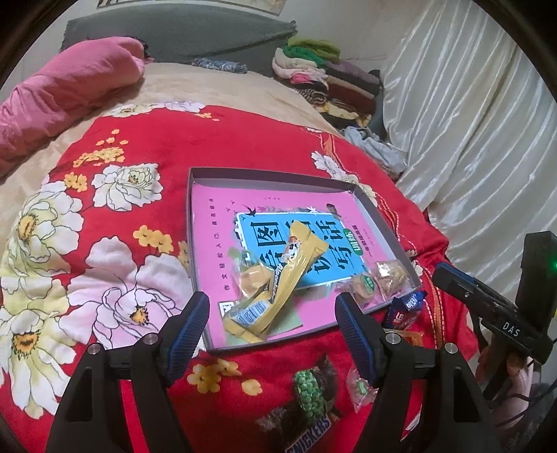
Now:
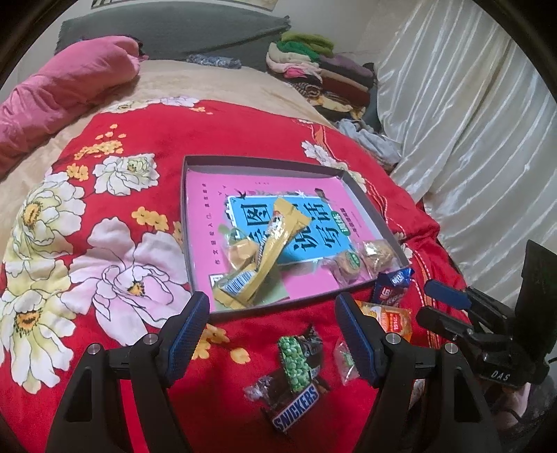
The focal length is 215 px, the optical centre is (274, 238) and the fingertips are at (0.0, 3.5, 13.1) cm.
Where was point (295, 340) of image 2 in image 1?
[311, 374]
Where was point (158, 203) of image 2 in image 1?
[161, 220]
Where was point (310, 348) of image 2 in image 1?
[325, 382]
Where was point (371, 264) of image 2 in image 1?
[385, 286]
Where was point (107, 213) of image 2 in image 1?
[106, 231]
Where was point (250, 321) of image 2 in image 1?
[263, 354]
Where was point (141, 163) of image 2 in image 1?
[143, 175]
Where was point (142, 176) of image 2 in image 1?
[145, 189]
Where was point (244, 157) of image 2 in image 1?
[253, 170]
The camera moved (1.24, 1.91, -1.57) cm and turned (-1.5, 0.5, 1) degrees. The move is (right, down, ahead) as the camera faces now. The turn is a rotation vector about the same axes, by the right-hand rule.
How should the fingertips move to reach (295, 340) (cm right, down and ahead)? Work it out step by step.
Match in image 1: (311, 374)
Lens distortion: too large to triangulate
Depth: about 16.0 cm
Right of the camera: about 1.7 cm
Down from the camera: about 8.3 cm
Offset = (right, down, depth) - fingertips = (1.7, 8.3, 16.0) - (0.0, 3.5, 13.1) = (1.7, 4.8, 2.9) cm
Would the fingertips close on that exact spot? no
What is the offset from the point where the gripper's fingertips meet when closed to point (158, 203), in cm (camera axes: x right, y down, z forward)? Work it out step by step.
Match in image 1: (161, 220)
Lens distortion: too large to triangulate
Depth: about 22.5 cm
Right of the camera: about -13.7 cm
Down from the camera: about -4.2 cm
Offset = (right, down, depth) - fingertips = (-13.7, -4.2, 22.5) - (0.0, 3.5, 13.1) = (-13.7, -7.7, 9.4) cm
Would the fingertips close on that exact spot? no
